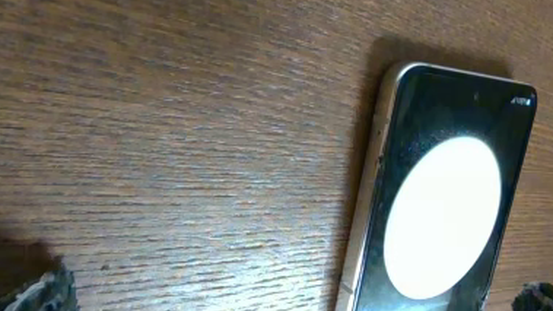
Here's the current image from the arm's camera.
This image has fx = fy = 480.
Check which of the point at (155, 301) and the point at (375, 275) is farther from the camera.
point at (375, 275)
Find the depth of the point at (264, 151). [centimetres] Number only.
12.1
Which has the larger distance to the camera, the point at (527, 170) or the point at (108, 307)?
point at (527, 170)
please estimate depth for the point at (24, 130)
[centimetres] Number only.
9.2
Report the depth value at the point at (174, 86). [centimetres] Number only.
10.5
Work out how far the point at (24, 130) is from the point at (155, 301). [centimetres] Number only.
4.9
